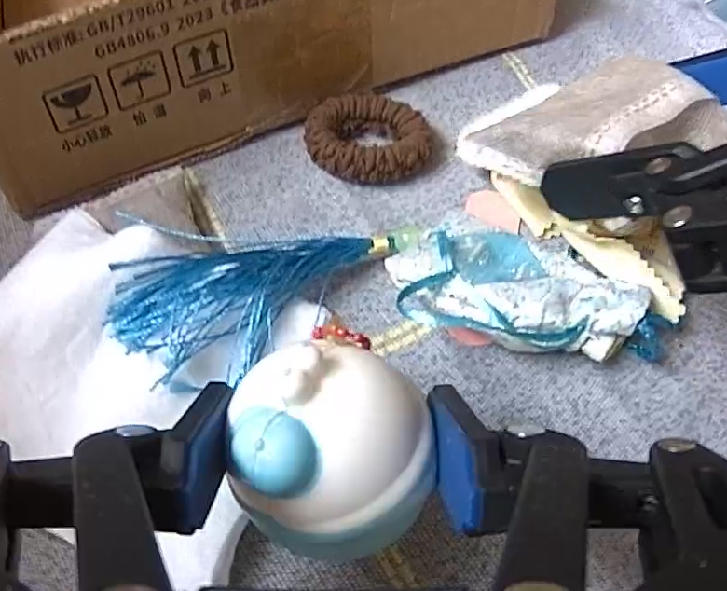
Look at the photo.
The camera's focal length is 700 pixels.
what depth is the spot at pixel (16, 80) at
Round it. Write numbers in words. twenty centimetres
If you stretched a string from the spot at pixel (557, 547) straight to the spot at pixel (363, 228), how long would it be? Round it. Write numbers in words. eighteen centimetres
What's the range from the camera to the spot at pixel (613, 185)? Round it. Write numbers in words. seventeen centimetres
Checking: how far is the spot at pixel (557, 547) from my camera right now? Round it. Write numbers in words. seven centimetres
